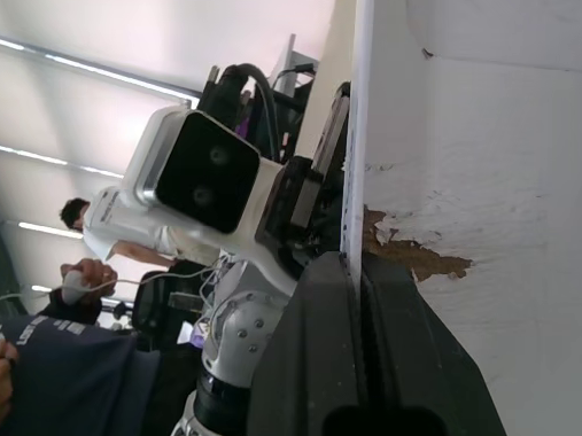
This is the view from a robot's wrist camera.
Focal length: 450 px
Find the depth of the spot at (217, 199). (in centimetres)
19.2 cm.
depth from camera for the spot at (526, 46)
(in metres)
0.127 m.
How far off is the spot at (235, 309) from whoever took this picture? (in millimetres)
270 mm.
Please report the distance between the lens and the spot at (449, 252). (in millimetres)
110 mm.
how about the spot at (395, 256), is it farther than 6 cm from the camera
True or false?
True.
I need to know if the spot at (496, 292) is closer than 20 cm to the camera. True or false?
True.
